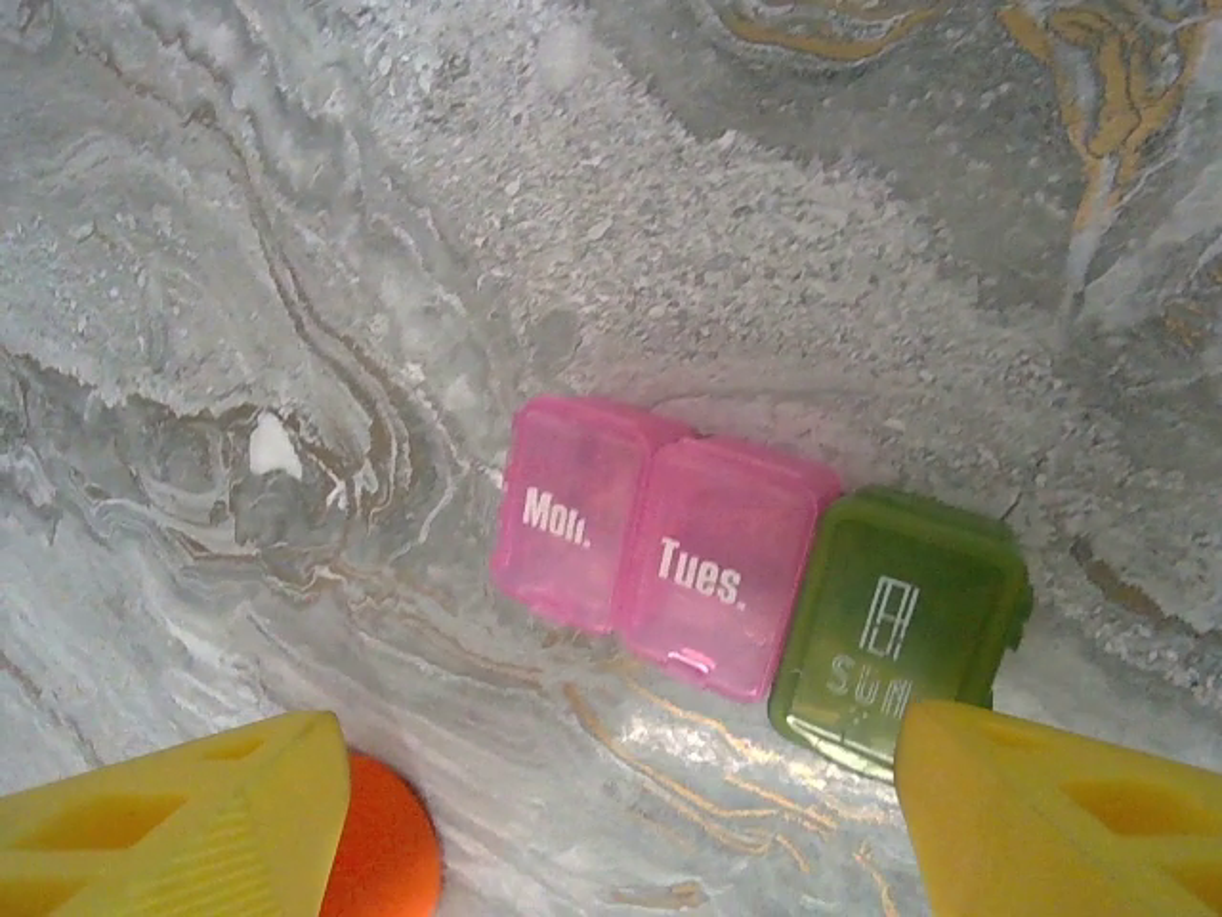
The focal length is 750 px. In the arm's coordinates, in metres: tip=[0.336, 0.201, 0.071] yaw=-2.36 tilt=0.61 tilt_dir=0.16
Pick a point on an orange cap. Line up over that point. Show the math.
Orange cap: at (388, 858)
Where the gripper would land: (725, 652)
Error right in the picture ~ -0.090 m
Error up in the picture ~ -0.069 m
Picture right, in the arm's axes = (cos(yaw), sin(yaw)) = (cos(-2.36), sin(-2.36)) = (-0.710, -0.704)
Picture up, in the arm's axes = (-sin(yaw), cos(yaw)) = (0.704, -0.710)
Move = error right * picture right + error up * picture up = -0.090 * (-0.710, -0.704) + (-0.069) * (0.704, -0.710) = (0.015, 0.112) m
Goal = tip + move = (0.336, 0.201) + (0.015, 0.112) = (0.351, 0.313) m
Length of the move = sqrt(0.015**2 + 0.112**2) = 0.113 m
Lined up before the move (within 0.02 m)? 0.113 >= 0.02, so no
